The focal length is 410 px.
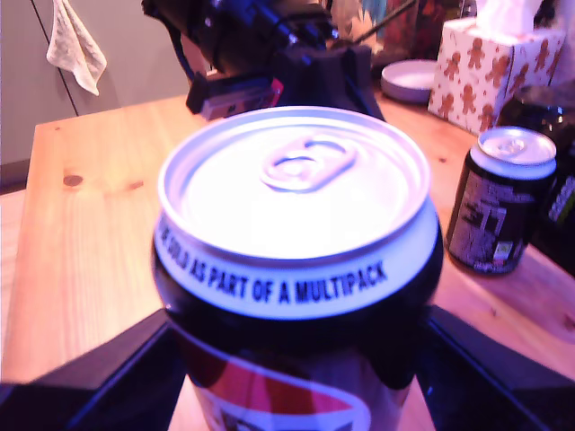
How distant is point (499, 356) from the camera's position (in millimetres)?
89

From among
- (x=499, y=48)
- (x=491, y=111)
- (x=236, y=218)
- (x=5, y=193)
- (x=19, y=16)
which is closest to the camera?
(x=236, y=218)

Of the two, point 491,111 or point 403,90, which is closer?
point 491,111

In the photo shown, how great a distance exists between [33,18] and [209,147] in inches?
71.93

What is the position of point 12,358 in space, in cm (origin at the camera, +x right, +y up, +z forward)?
(-21.8, -10.9, 31.5)

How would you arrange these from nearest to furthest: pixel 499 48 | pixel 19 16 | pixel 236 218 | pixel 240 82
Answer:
pixel 236 218
pixel 240 82
pixel 499 48
pixel 19 16

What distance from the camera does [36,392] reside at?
61mm

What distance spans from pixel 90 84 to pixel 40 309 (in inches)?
61.76

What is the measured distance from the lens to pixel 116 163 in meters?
0.545

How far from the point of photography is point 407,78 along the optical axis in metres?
0.689

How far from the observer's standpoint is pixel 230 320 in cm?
6.8

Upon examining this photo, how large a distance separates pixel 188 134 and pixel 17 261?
0.949 feet

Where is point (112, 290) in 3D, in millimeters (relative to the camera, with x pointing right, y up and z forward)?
(-162, -65, 365)

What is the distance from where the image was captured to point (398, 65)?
2.289 ft

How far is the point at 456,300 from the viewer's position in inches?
13.24

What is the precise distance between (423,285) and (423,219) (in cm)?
1.3

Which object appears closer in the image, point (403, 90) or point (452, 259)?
point (452, 259)

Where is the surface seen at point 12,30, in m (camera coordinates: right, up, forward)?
(-1.037, 0.689, 1.488)

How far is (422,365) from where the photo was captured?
4.36 inches

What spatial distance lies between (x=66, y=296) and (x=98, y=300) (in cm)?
3.1

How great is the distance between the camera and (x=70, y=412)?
0.068 metres

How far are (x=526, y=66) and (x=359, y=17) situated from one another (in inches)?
14.66

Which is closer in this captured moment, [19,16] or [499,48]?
[499,48]
